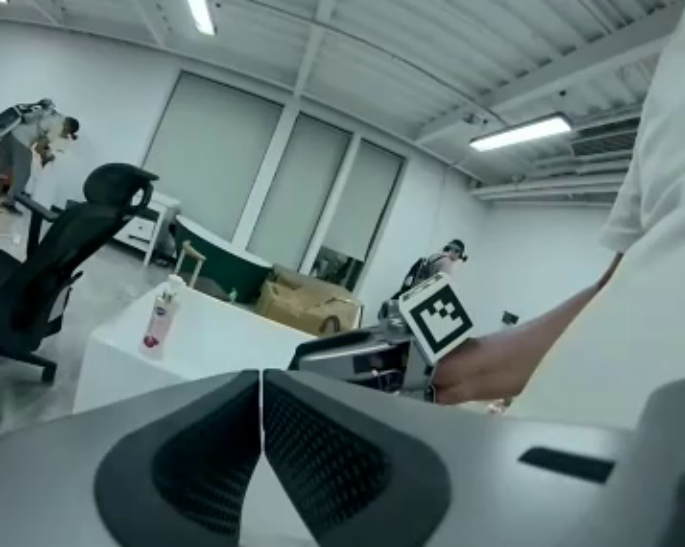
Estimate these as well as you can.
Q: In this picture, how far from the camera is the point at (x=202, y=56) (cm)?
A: Close to 271 centimeters.
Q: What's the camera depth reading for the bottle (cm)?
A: Its depth is about 67 centimeters.
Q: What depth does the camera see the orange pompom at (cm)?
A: I don't see any orange pompom in this image.
